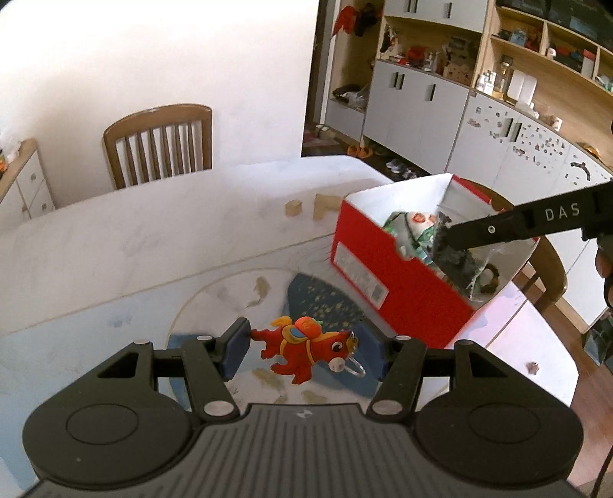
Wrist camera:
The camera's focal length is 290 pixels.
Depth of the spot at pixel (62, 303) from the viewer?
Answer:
29.9 cm
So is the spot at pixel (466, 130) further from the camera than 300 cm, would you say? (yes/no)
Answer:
no
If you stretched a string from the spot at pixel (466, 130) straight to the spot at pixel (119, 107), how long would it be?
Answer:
210.7 cm
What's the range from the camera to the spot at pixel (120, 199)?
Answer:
48.8 cm
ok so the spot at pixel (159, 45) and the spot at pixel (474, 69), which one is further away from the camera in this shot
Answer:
the spot at pixel (474, 69)
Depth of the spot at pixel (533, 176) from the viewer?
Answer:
135.9 cm
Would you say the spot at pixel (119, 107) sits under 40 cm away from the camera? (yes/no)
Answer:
no
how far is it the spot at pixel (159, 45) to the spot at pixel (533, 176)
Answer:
214.5 cm
